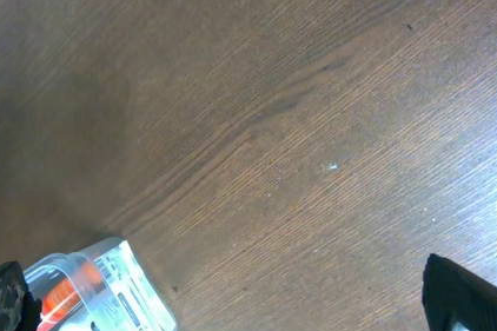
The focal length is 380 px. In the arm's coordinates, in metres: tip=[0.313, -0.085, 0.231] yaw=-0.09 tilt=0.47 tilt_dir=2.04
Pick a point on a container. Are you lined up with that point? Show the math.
Container: at (107, 317)
Spot straight below the gripper: (284, 174)
Offset right in the image ≈ -0.124 m
Offset up in the image ≈ -0.105 m
Image right, in the arm's axes = (cos(yaw), sin(yaw)) = (cos(-0.09), sin(-0.09)) = (0.996, -0.090)
Image up, in the arm's axes = (-sin(yaw), cos(yaw)) = (0.090, 0.996)
Move = offset right · image right + offset up · image up = -0.124 · (0.996, -0.090) + (-0.105) · (0.090, 0.996) = (-0.133, -0.093) m
Goal = tip + move = (0.313, -0.085) + (-0.133, -0.093) = (0.180, -0.178) m
Distance to move = √((-0.133)² + (-0.093)²) = 0.162 m
Lined up (within 0.02 m)? 0.162 ≥ 0.02, so no
